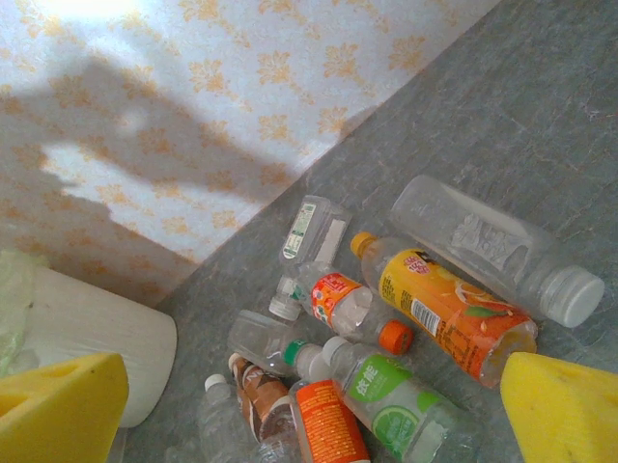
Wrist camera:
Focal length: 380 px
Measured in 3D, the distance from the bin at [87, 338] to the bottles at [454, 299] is 54.0 cm.
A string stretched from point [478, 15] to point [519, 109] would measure 19.2 cm.
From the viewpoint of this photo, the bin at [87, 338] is 56.9 cm away.
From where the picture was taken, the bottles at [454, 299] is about 30.1 cm away.
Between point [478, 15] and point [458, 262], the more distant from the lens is point [478, 15].
